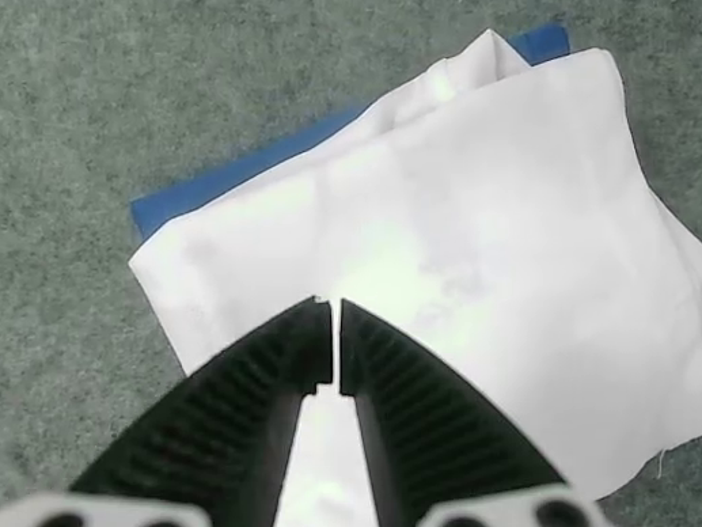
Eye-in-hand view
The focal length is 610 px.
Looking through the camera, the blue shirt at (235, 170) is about 23.1 centimetres away.
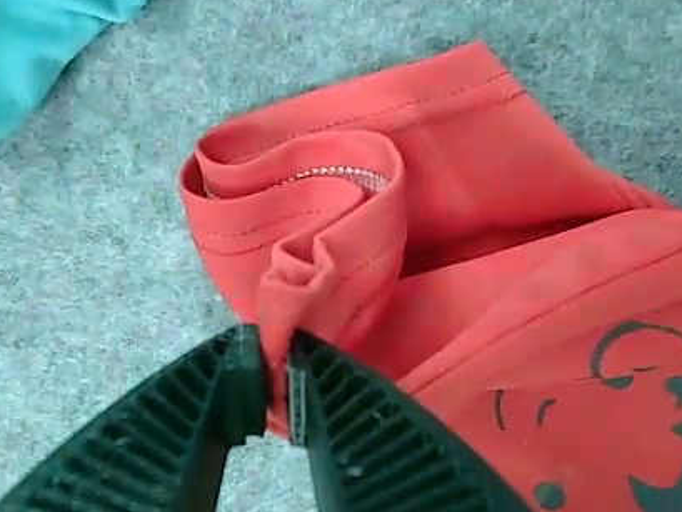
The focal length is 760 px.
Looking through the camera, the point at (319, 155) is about 18.7 centimetres away.
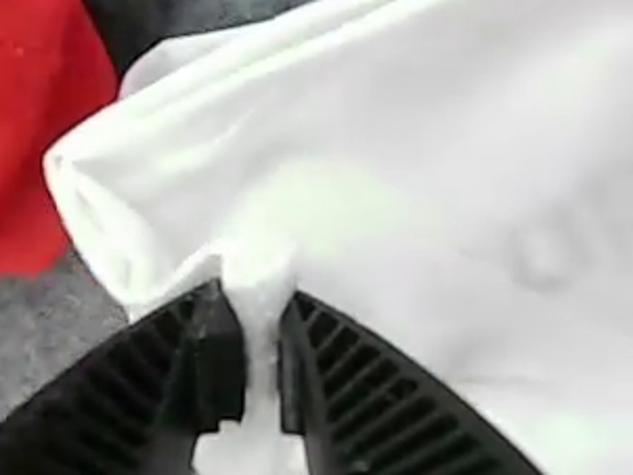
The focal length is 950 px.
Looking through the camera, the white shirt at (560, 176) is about 15.3 centimetres away.
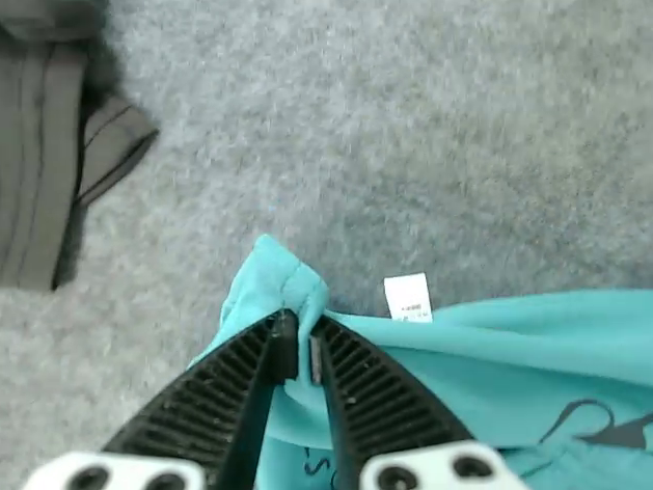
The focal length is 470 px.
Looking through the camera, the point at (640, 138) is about 18.1 centimetres away.
